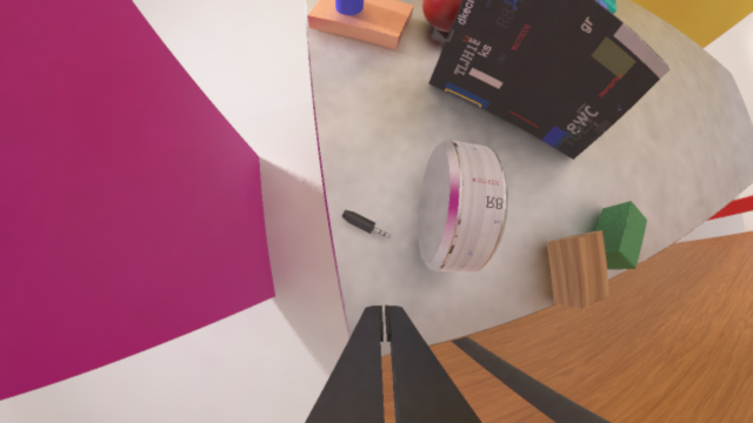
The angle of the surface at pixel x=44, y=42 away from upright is 0 deg.
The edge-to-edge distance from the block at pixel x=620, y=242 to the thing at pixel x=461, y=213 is 14.7 cm.
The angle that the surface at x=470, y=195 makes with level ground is 4 deg.
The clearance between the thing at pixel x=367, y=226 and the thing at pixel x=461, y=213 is 2.1 cm.
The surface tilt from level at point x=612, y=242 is 90 deg.
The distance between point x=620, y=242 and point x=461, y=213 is 18.4 cm.
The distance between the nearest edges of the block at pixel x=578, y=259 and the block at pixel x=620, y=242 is 1.8 cm.
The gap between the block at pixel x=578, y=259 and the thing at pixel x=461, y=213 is 8.9 cm.
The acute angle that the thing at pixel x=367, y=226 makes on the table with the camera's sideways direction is 27 deg.
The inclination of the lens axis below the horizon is 80 deg.
